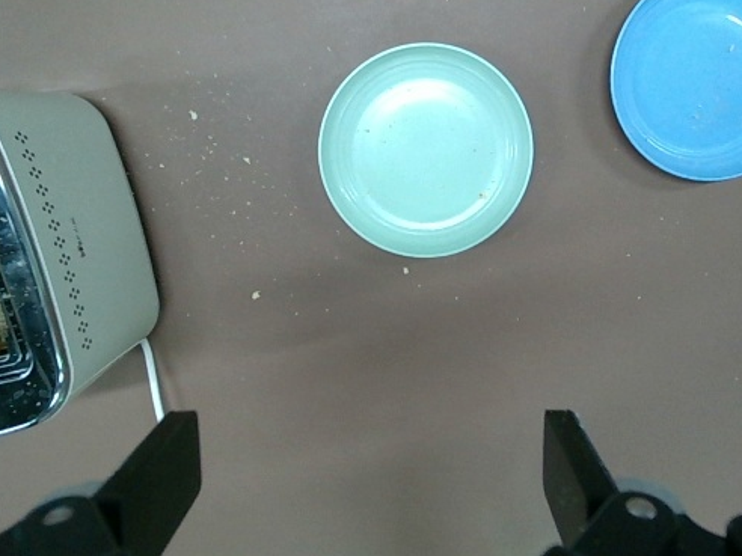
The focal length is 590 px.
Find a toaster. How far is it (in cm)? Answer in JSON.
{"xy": [29, 164], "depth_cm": 41.1}
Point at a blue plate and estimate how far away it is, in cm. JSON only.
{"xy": [718, 56], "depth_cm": 54.3}
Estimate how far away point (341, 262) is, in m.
0.576
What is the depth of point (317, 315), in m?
0.584
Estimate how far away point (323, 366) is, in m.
0.592
